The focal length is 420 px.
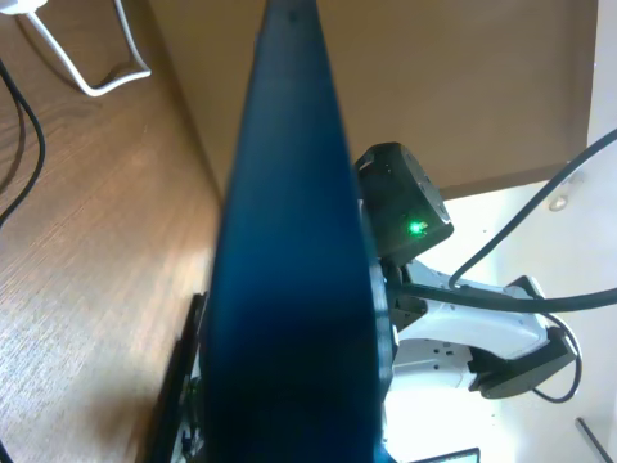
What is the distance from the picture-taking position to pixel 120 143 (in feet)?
1.73

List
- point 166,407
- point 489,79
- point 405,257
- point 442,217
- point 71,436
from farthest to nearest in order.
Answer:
point 489,79 → point 166,407 → point 71,436 → point 405,257 → point 442,217

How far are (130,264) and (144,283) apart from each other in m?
0.03

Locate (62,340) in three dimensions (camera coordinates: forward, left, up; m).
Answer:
(0.347, 0.210, -0.093)

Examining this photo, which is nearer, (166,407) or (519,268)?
(166,407)

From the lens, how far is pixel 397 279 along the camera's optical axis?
0.997 feet

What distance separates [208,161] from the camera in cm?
90.1

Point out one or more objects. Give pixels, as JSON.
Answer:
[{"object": "phone", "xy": [289, 257]}]

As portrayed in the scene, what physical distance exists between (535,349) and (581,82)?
26.46 inches

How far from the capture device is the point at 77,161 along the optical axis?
1.400ft

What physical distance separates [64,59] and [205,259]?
0.40 meters

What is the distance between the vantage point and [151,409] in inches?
17.95

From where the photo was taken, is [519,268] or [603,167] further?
[519,268]

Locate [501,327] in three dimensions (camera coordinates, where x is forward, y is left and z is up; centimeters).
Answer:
(38.2, -17.5, -8.7)

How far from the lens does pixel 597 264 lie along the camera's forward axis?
3064 millimetres

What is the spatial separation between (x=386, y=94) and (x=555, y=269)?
9.439ft

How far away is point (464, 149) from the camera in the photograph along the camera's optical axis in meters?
0.90

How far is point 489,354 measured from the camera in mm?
454
